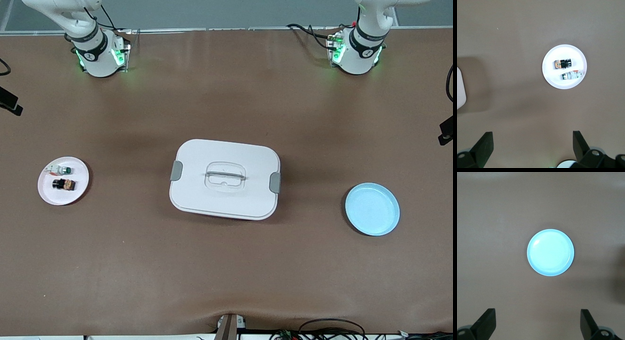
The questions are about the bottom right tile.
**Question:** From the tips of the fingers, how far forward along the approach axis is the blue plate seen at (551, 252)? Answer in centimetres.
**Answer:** 42.7 cm

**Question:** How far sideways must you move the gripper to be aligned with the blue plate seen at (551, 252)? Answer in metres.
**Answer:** right by 0.027 m

